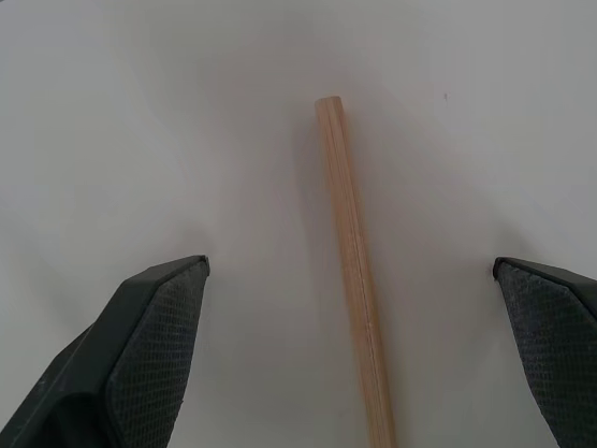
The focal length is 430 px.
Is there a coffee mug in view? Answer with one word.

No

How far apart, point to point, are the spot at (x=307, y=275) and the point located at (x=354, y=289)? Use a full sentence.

The estimated distance from the point located at (x=354, y=289) to the spot at (x=307, y=275) is 0.5 inches.

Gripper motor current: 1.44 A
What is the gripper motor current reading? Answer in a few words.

1.44 A

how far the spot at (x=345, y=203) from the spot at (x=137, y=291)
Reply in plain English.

Straight-line distance, the spot at (x=345, y=203) to the spot at (x=137, y=291): 1.9 inches.

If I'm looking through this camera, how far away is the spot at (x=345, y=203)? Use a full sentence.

From the viewpoint of this photo, the spot at (x=345, y=203) is 3.9 inches away.

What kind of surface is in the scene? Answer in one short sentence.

It is a plain, smooth, whitish-grey surface.

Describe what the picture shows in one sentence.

A thin, light brown wooden stick lies on a plain pale surface between two black gripper fingers.

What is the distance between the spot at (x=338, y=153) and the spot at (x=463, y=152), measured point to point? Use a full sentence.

A string stretched from the spot at (x=338, y=153) to the spot at (x=463, y=152) would measure 1.2 inches.

